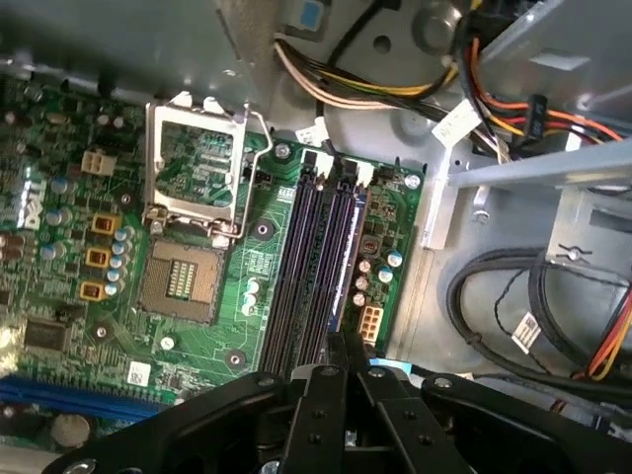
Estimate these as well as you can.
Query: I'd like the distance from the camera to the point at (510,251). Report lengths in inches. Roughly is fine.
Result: 9
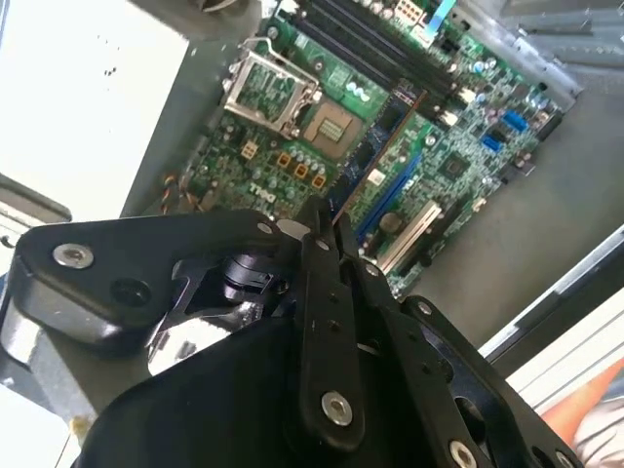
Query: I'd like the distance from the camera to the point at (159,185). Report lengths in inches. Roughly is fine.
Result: 11
